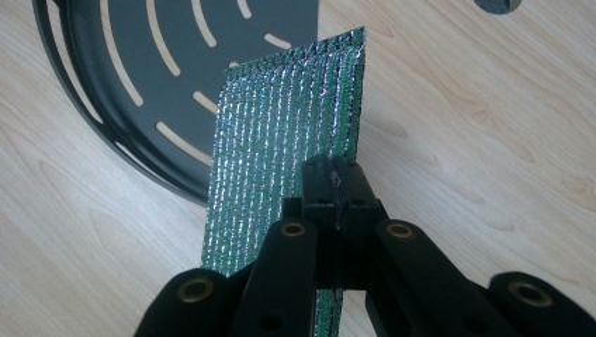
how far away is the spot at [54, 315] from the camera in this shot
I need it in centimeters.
Around 23.4 cm

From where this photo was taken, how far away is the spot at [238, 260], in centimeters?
Around 16.3 cm

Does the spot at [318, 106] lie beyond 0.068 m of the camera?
Yes

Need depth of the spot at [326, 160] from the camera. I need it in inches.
Around 4.5 in

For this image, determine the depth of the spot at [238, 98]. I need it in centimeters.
Around 17.2 cm

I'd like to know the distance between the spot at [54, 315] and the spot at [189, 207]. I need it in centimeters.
Around 13.0 cm

